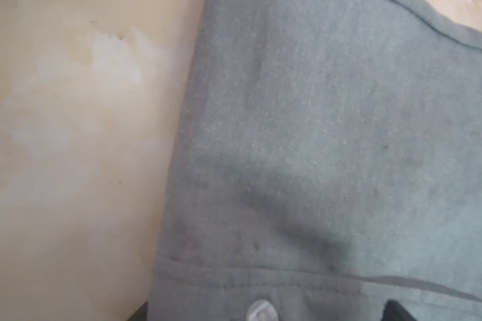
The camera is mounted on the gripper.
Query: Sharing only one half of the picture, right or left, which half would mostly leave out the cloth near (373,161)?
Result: left
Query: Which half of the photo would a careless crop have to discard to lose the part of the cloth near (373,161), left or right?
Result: right
